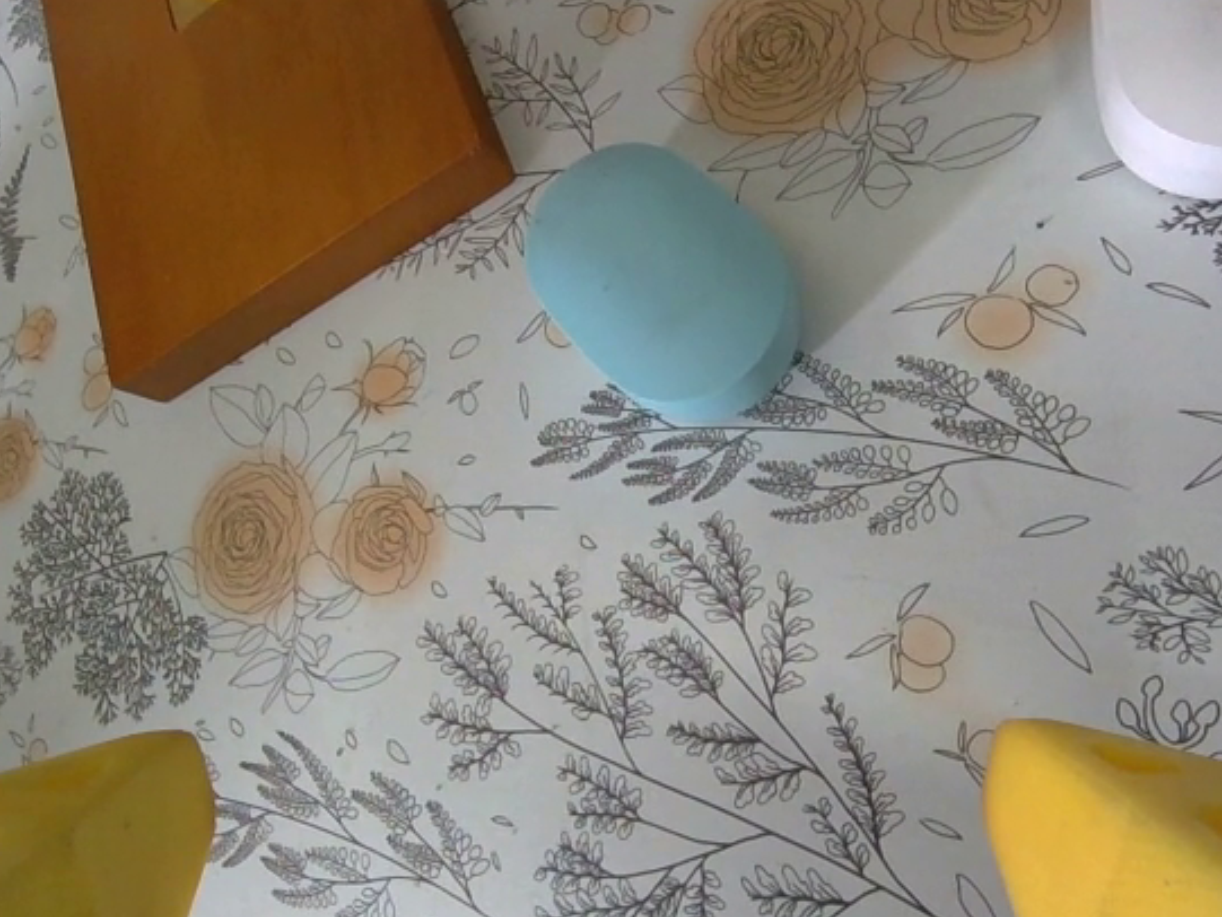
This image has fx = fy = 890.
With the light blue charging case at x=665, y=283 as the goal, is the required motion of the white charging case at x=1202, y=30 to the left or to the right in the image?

left

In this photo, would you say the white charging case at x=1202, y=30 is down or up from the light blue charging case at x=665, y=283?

up

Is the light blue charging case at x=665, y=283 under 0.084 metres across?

yes

